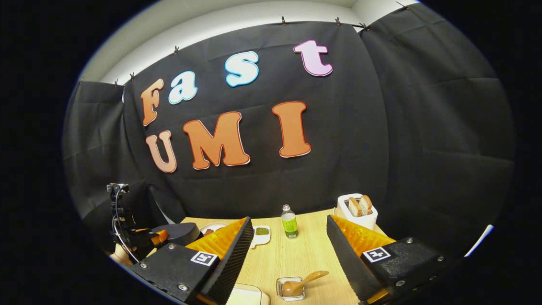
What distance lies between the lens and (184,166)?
841 millimetres

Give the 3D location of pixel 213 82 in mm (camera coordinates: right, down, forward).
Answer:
(-332, -440, 733)

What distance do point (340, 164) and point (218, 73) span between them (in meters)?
0.90

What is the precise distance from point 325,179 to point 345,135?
0.29 meters

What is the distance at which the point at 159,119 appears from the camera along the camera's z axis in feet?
2.57

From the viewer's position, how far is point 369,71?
25.23 inches

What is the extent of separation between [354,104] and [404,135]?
1.105 ft

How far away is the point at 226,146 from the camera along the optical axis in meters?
0.80

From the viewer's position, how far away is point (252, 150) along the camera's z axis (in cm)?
79.7

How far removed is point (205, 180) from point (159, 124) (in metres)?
0.52

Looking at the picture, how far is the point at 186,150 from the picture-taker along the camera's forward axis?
2.689 ft

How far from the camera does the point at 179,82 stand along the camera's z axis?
0.74 m

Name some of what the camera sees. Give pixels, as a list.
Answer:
- small clear holder [279, 288]

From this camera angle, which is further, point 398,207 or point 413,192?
point 398,207

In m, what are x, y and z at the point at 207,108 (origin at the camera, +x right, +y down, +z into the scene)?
(-0.357, -0.274, 0.764)

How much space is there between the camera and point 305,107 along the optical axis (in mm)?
736

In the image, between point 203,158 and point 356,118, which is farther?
point 203,158

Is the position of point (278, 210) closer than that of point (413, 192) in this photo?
No
